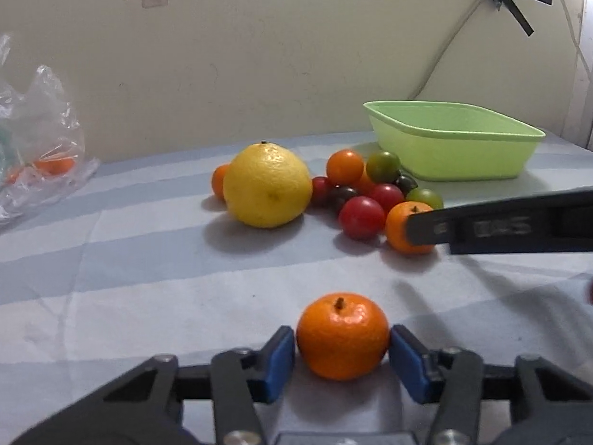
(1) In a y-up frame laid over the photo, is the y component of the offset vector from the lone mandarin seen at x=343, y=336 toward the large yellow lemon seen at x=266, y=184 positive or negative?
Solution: positive
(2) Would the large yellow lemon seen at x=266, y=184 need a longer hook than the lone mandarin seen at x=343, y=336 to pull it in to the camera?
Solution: yes
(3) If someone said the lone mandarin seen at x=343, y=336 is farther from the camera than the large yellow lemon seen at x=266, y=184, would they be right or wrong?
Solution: wrong
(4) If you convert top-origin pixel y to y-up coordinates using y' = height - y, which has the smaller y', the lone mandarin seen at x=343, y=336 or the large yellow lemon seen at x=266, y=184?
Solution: the lone mandarin
